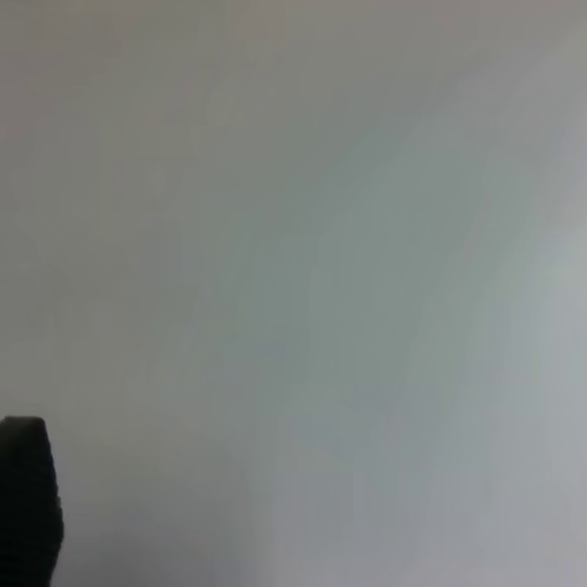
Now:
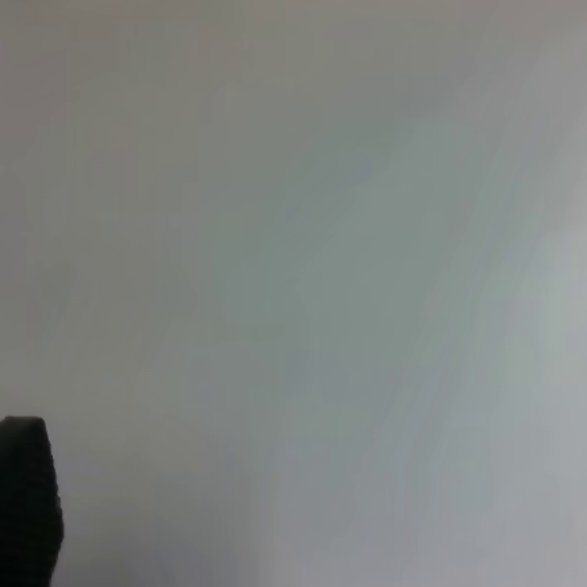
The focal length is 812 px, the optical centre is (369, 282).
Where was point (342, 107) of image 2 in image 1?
[342, 108]
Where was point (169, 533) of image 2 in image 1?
[168, 534]
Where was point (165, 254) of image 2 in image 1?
[165, 255]
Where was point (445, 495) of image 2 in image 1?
[445, 496]
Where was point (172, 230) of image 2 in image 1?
[172, 230]
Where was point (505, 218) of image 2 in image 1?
[505, 219]
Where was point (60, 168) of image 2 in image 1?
[59, 168]
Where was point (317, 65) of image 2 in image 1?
[317, 66]
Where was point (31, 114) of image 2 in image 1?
[31, 114]
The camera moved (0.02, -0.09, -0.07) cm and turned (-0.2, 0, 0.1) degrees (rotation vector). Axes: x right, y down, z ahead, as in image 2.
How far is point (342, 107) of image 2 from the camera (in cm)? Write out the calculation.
In image 1: (342, 108)
Lens distortion: small
Without the rotation = (342, 108) rotated by (0.2, 0, -0.1) degrees = (342, 105)
Shift in y = 105 − 107 = -2 px, too small to triangulate
Estimated depth ≈ 47.4 cm
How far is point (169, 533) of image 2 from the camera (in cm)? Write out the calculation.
In image 1: (168, 534)
Lens distortion: small
Without the rotation = (168, 534) rotated by (0.2, 0, -0.1) degrees = (169, 531)
Shift in y = 531 − 533 = -2 px, too small to triangulate
Estimated depth ≈ 31.7 cm
